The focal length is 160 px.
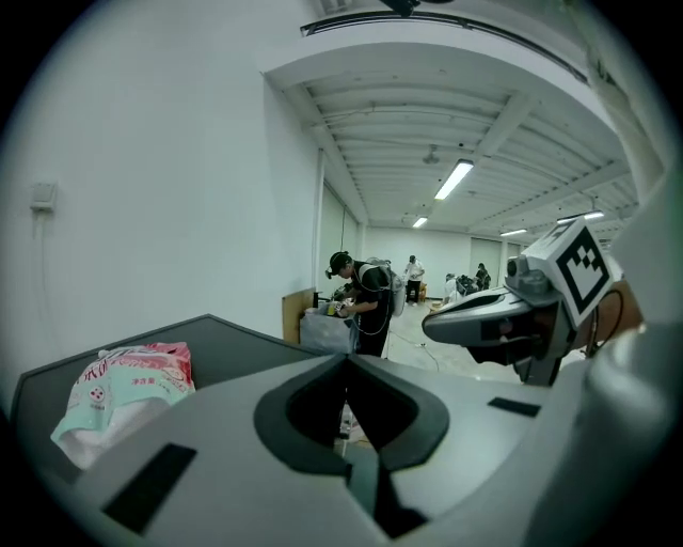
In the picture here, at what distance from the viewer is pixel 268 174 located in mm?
991

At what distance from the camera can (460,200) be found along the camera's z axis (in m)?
2.851

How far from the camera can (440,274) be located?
4389 millimetres

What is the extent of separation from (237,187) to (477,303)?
111.6 cm

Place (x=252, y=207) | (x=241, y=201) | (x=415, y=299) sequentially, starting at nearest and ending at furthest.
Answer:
(x=241, y=201) → (x=252, y=207) → (x=415, y=299)

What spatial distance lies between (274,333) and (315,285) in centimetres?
78.6

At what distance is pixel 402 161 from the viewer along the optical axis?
2.095 meters

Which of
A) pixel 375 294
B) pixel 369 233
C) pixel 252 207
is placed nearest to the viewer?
pixel 252 207

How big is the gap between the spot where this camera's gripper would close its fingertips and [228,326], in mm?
448

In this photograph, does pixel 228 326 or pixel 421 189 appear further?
pixel 421 189

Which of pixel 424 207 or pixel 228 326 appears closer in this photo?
pixel 228 326

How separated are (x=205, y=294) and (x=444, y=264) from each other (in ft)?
17.413

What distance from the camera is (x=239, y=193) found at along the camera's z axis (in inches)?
31.23

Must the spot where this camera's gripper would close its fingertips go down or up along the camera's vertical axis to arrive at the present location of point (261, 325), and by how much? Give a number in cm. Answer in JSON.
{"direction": "down", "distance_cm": 32.0}

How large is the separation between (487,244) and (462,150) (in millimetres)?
4149

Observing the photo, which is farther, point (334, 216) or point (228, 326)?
point (334, 216)

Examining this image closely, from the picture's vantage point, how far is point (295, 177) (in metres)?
1.326

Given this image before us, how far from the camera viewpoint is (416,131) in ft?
4.679

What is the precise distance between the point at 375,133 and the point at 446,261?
13.539 ft

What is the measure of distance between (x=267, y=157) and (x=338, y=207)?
2.274m

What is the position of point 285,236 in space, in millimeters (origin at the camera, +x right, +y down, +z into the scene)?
(-474, -326, 1305)

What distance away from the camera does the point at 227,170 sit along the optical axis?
67.8 cm

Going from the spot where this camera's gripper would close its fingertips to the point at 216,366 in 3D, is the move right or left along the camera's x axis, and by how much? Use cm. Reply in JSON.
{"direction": "left", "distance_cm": 24.2}

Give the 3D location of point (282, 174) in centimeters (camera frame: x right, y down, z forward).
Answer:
(-48.0, -81.7, 114.2)

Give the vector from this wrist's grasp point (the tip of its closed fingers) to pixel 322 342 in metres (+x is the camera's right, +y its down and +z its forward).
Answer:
(-0.193, 0.621, 1.423)

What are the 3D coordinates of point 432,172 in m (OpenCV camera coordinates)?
(1.513, -1.700, 2.191)

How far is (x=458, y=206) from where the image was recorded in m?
3.188
